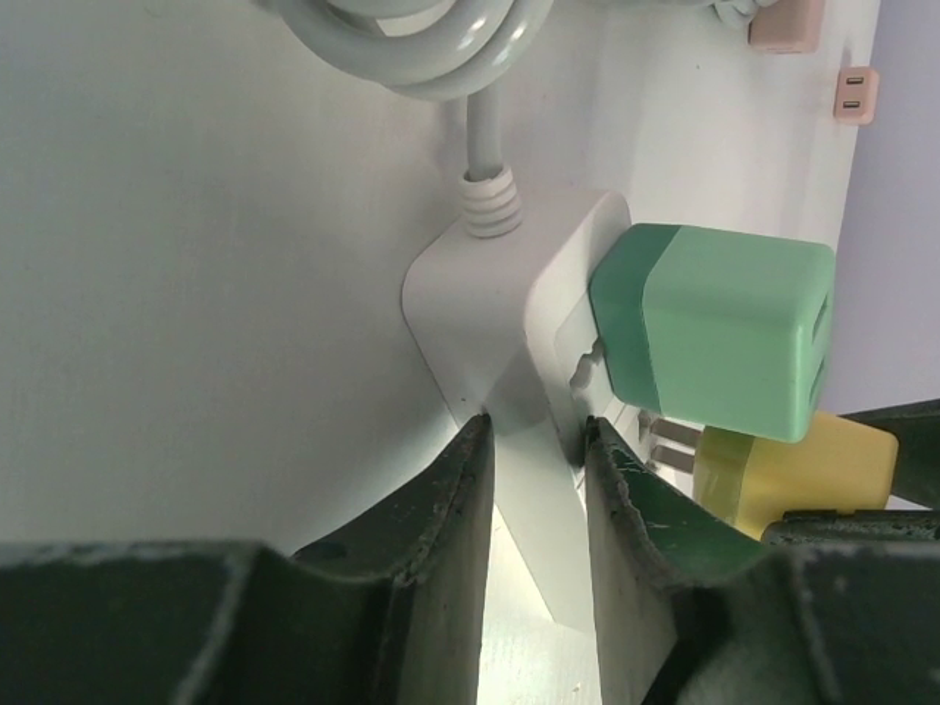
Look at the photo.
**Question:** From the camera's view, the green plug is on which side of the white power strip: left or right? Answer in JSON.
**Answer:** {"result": "right"}

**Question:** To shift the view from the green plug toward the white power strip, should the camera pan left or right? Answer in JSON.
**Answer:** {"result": "left"}

